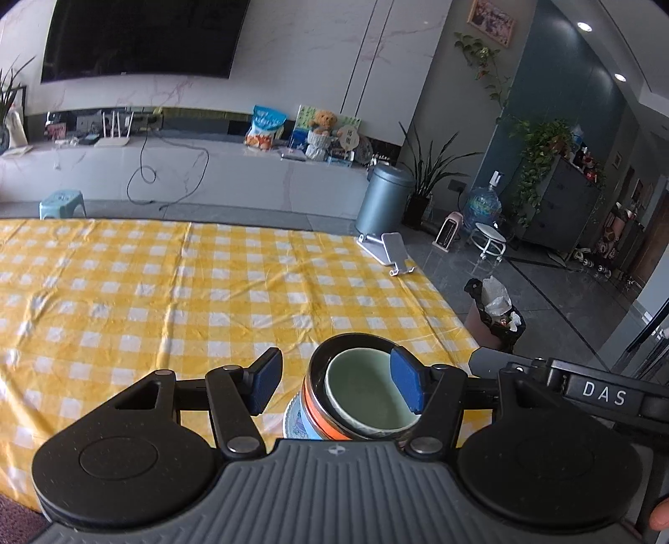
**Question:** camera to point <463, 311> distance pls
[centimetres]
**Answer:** 136.4 centimetres

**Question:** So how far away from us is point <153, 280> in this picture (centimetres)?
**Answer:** 43.7 centimetres

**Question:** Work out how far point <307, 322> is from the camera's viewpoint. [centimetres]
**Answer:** 46.5 centimetres

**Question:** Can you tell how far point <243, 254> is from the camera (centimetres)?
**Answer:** 56.3 centimetres

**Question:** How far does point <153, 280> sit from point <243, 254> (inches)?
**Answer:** 7.0 inches

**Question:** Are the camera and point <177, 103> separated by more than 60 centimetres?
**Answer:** Yes

